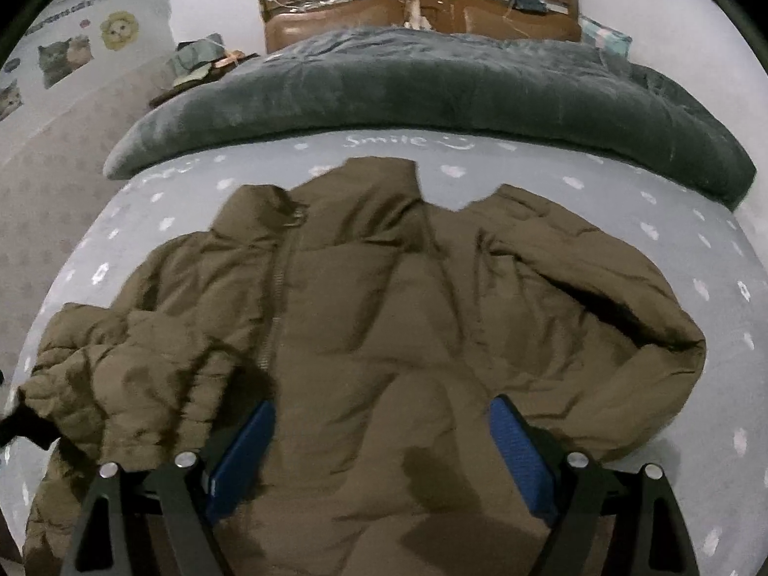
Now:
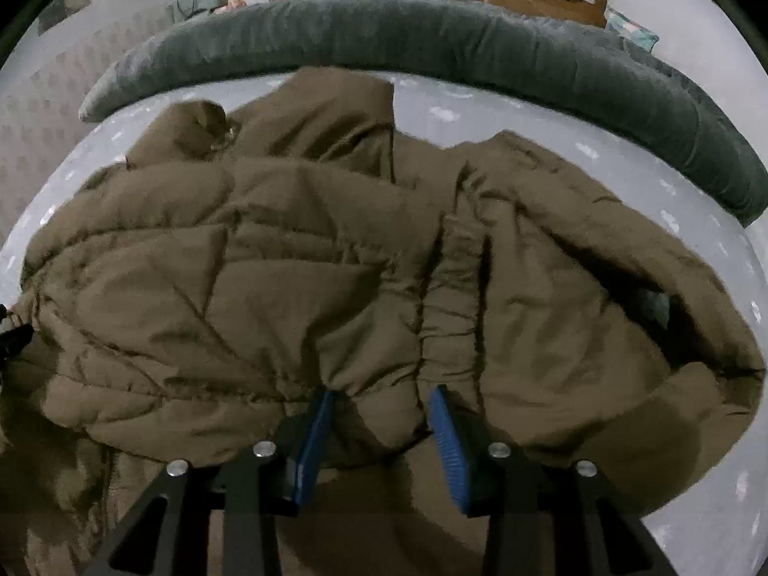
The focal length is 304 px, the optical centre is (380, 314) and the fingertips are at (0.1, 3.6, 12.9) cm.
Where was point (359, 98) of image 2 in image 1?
[397, 180]
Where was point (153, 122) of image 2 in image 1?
[230, 200]
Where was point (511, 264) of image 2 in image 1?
[516, 300]
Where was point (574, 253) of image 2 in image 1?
[557, 284]
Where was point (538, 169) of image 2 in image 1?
[530, 217]
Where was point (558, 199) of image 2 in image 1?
[544, 246]
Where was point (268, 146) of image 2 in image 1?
[338, 224]
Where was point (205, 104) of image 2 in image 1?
[274, 188]
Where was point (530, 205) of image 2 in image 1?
[524, 255]
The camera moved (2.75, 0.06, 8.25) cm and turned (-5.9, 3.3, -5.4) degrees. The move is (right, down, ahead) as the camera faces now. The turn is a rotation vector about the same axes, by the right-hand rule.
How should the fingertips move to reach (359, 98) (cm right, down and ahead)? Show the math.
Match in image 1: (397, 180)
Lens distortion: too large to triangulate
Depth by eye ≈ 17.0 cm
Right of the camera ≈ -1.5 cm
Down from the camera ≈ -14.9 cm
From the fingertips = (right, down, depth) - fingertips = (-1.5, -14.9, 17.0) - (0.1, 3.6, 12.9) = (-1.6, -18.5, 4.1) cm
Would the fingertips close on that exact spot? no
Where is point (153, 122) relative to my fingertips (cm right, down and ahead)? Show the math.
Match in image 1: (230, 200)
Lens distortion: too large to triangulate
Depth by eye ≈ 15.4 cm
Right of the camera ≈ -18.2 cm
Down from the camera ≈ -15.4 cm
From the fingertips = (right, down, depth) - fingertips = (-18.2, -15.4, 15.4) - (0.1, 3.6, 12.9) = (-18.3, -19.0, 2.5) cm
Would the fingertips close on that exact spot? no
